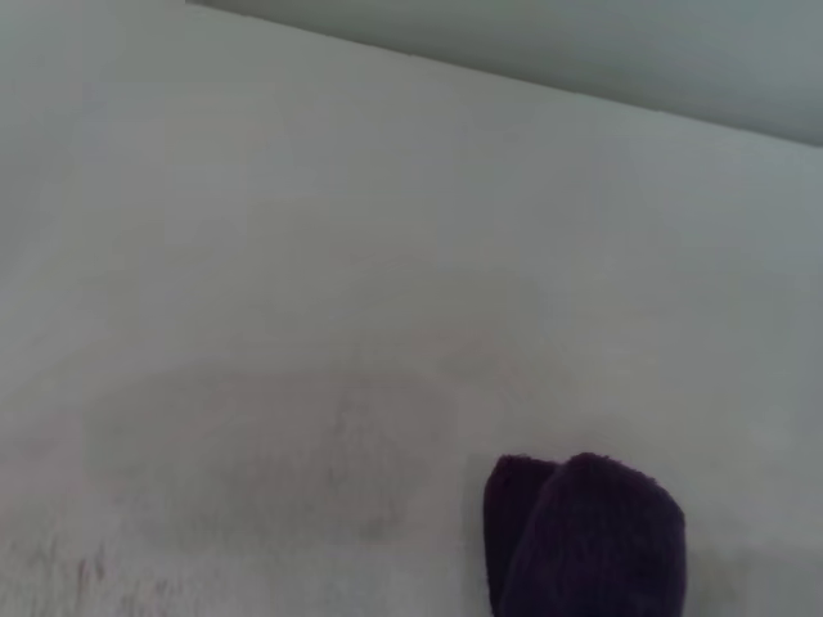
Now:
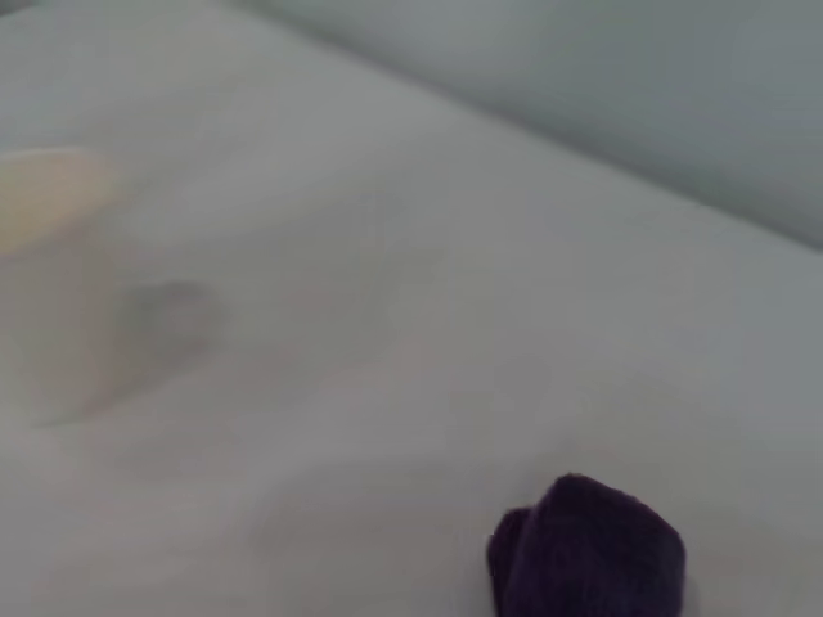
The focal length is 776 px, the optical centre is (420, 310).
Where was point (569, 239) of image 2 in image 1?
[181, 112]
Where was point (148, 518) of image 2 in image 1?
out of view
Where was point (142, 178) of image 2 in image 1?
out of view
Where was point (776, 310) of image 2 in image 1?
[390, 135]
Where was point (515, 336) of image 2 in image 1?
[135, 228]
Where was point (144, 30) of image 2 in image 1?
out of view
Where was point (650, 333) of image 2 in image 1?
[273, 189]
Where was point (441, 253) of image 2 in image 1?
[44, 160]
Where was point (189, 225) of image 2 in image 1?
out of view
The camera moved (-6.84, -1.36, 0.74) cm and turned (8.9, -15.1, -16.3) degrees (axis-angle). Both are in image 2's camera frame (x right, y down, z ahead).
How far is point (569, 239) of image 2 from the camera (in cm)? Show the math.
Match in image 1: (181, 112)
Lens distortion: small
With the camera's turn undone = (181, 112) rotated by (-8.9, 15.1, 16.3) degrees = (438, 213)
Shift in x = 438 - 569 = -131 px
Pixels from centre = 438 - 420 = 18 px
Depth = (focal length · move right - pixels from centre · move ahead) / shift = (776 · (-6.84) - 18 · 0.74) / (-131) = (-5307.84 - 13.32) / (-131) = -5321.16 / (-131) = 40.6 cm
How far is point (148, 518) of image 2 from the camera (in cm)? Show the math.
Match in image 1: out of view, so can't triangulate
Depth ≈ 29.7 cm
